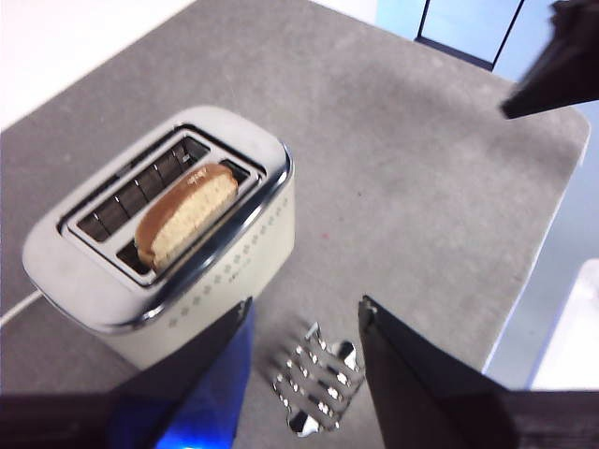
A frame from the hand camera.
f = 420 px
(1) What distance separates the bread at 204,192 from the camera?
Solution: 35.8 cm
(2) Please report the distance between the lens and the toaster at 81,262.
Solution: 36.7 cm
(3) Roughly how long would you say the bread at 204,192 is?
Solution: 10.5 cm
